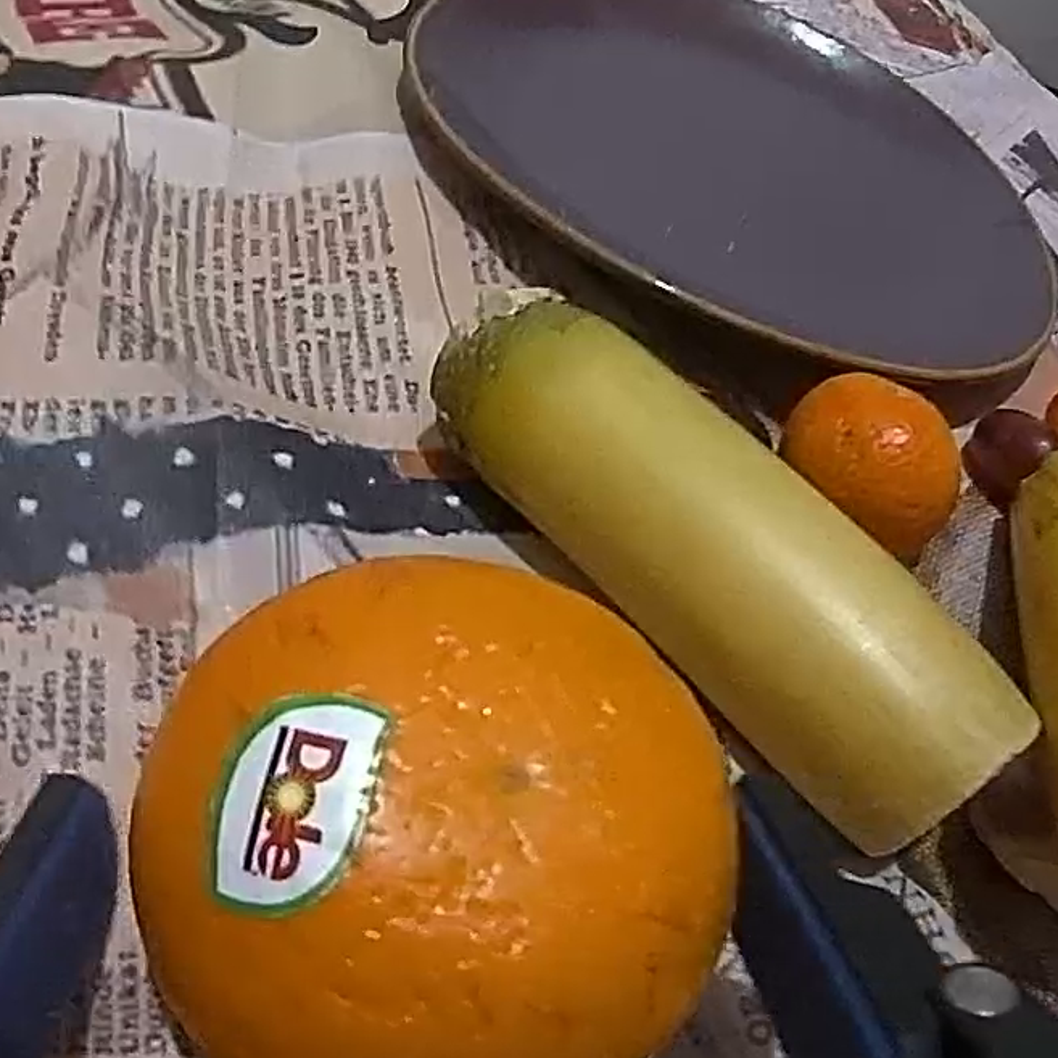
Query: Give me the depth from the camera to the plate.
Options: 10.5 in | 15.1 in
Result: 10.5 in
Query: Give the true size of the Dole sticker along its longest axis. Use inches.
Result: 0.8 in
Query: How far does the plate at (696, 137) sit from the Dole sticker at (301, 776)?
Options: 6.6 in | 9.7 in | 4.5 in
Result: 9.7 in
